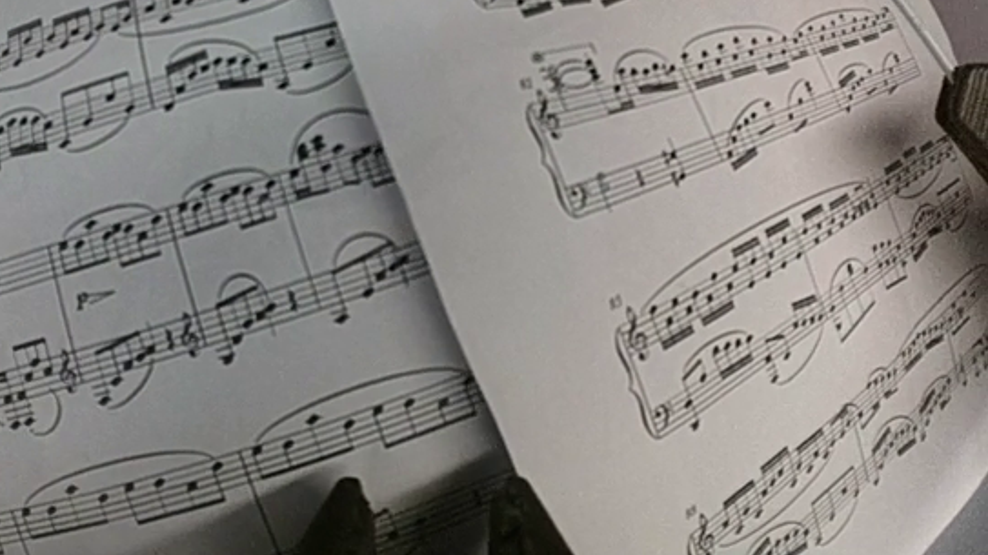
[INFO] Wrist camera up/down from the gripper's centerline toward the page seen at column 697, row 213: up
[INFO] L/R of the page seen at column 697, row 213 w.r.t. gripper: right
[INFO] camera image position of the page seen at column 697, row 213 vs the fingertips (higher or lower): higher
